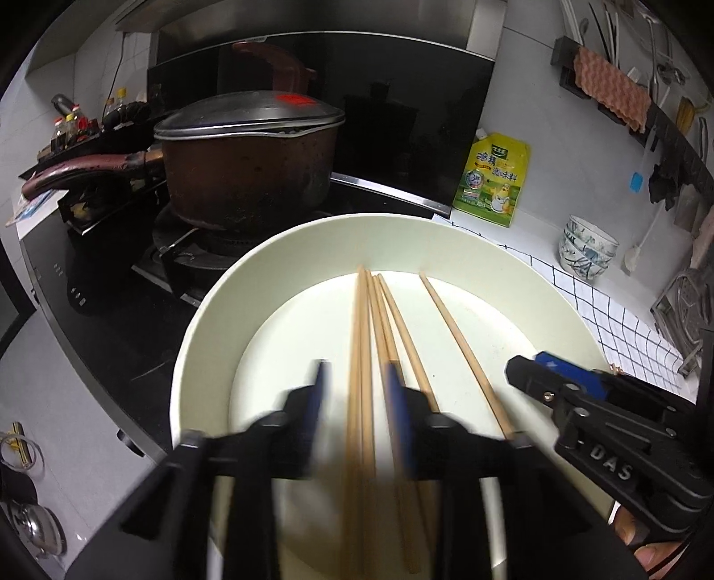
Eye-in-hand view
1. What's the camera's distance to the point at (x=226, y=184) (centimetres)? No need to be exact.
Approximately 19 centimetres
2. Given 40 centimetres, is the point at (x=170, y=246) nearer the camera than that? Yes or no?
Yes
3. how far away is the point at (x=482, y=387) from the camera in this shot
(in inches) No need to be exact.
Approximately 7 inches
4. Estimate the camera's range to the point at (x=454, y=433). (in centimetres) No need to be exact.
Approximately 7 centimetres
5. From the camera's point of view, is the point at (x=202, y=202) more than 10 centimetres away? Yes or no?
Yes
